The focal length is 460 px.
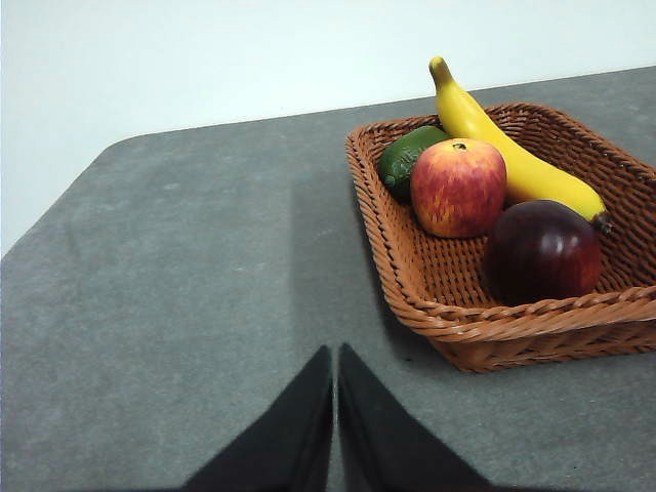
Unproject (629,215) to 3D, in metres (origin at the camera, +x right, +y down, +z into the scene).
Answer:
(0.195, -0.021, 0.311)

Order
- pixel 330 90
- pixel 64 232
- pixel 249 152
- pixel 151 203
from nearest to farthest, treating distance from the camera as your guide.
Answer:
1. pixel 64 232
2. pixel 151 203
3. pixel 249 152
4. pixel 330 90

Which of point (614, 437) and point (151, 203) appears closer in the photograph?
point (614, 437)

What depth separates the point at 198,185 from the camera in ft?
1.69

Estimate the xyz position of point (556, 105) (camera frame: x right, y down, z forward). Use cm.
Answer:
(29.2, -18.8, 62.1)

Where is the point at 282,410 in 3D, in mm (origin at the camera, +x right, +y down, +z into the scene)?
(-10, 31, 88)

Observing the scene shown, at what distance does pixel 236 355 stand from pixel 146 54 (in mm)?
514

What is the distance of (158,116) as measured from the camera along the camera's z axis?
68.0 centimetres

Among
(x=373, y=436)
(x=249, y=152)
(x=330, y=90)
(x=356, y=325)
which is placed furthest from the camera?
(x=330, y=90)

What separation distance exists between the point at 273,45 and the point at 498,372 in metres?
0.55

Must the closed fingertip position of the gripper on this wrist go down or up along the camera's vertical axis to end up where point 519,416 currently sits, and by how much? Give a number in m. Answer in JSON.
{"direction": "down", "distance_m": 0.056}

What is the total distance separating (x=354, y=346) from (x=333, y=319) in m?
0.03

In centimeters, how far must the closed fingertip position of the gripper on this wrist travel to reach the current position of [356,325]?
17.9

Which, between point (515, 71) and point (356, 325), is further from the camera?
point (515, 71)

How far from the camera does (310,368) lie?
106 millimetres

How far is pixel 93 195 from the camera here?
520 mm

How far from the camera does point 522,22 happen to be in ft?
2.20

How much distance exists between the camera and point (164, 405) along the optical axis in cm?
26.2

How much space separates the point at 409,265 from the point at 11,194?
69.5 cm

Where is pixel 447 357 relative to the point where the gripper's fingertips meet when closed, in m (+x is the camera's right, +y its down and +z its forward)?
(0.060, 0.031, 0.130)

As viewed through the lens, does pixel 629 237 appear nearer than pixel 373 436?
No

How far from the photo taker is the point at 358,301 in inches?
12.61

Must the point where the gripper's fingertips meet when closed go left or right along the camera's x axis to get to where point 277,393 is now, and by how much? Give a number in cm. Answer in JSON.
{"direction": "left", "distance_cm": 3.4}

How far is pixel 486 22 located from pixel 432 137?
374mm

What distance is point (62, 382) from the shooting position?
28.4 cm

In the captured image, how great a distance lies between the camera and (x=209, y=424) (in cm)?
24.8

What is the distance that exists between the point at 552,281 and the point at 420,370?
88mm
